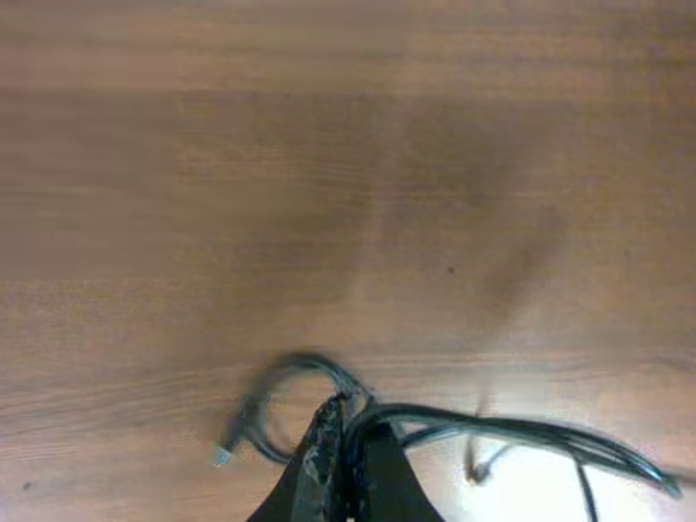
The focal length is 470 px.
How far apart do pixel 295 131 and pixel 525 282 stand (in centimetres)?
25.3

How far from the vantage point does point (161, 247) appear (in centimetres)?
38.8

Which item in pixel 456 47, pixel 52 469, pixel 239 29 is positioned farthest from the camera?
pixel 456 47

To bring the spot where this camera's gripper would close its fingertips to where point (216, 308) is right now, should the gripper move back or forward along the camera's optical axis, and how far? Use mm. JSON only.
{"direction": "forward", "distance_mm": 296}

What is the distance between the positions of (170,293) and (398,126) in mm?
245

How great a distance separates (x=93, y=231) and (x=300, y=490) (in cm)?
37.7

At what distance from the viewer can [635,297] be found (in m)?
0.457

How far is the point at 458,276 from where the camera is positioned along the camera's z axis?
0.428 metres

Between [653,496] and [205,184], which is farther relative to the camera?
[653,496]

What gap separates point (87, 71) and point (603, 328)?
51.6 cm

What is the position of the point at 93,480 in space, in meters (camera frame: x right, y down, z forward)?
(-0.198, 0.171, 0.368)

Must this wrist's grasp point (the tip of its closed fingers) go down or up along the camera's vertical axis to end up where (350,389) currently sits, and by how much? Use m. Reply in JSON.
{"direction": "down", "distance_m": 0.076}

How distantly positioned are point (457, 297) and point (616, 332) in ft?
0.557

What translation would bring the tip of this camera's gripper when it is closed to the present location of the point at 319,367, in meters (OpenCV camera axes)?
(-0.025, 0.055, 0.300)

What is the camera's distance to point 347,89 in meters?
0.423

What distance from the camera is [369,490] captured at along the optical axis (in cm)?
6.5

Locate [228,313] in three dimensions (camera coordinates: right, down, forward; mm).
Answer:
(-99, 44, 393)

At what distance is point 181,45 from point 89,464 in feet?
1.142

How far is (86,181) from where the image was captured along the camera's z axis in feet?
1.252

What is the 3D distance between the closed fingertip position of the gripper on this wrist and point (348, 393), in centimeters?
31.7

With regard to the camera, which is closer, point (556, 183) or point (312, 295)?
point (312, 295)

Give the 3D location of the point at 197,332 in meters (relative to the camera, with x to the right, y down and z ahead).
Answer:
(-0.123, 0.059, 0.388)

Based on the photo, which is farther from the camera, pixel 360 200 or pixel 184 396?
pixel 360 200

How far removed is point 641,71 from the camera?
47.7cm

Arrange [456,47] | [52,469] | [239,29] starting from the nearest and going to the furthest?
1. [52,469]
2. [239,29]
3. [456,47]

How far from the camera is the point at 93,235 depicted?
1.246 ft

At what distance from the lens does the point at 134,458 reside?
1.225 ft
